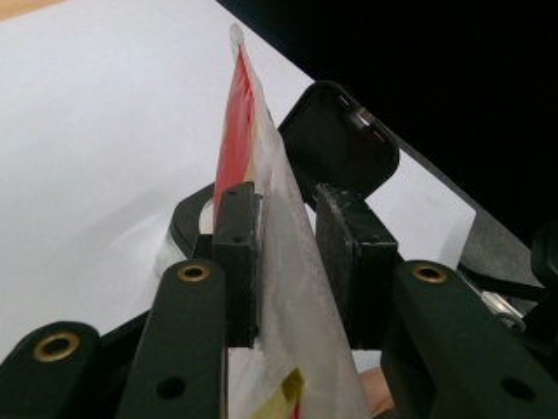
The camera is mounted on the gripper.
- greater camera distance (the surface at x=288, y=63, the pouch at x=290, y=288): surface at x=288, y=63
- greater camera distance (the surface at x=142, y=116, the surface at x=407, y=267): surface at x=142, y=116
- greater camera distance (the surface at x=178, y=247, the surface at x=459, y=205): surface at x=459, y=205
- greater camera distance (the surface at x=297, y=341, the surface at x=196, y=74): surface at x=196, y=74
